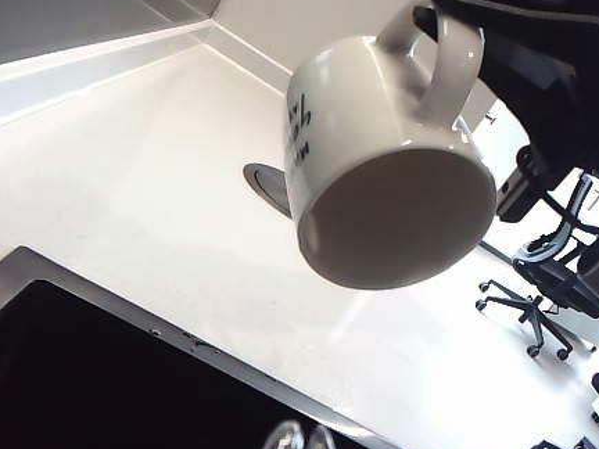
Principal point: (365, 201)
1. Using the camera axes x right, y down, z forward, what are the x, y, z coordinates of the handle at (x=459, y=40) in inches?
(1.5, -2.5, 9.8)
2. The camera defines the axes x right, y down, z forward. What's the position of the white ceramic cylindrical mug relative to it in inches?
(0.4, -0.3, 11.2)
